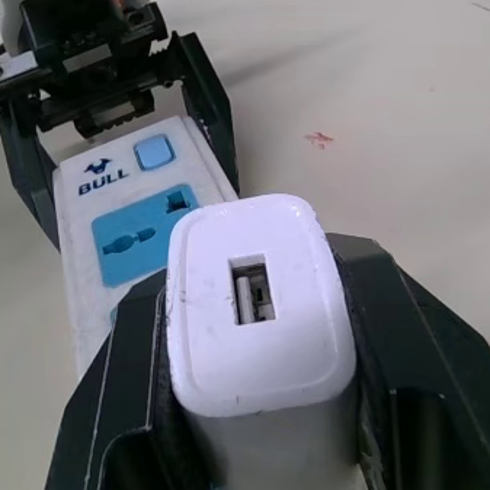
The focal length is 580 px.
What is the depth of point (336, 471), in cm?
7.6
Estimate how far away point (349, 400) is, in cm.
6.7
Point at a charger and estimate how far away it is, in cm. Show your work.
Location: (259, 330)
Edges: (172, 375), (355, 354)
Size in the image = √((355 − 172)² + (375 − 354)²) = 184 px
Real size ≈ 2.2 cm
Distance = focal length × real size ÷ size in the image = 580 × 2.2 ÷ 184 = 6.9 cm
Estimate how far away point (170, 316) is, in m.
0.075
